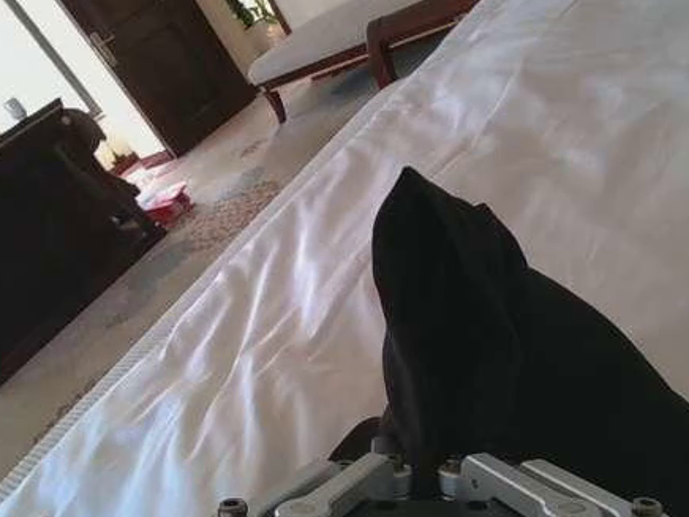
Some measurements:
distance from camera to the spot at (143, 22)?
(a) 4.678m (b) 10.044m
a
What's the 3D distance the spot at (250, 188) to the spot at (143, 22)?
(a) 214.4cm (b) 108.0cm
a
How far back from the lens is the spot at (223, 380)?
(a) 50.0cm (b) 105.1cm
a
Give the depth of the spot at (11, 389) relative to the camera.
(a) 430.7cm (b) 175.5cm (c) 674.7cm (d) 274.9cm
d
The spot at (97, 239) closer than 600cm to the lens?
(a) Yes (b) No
a
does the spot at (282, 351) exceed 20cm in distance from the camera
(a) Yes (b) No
a
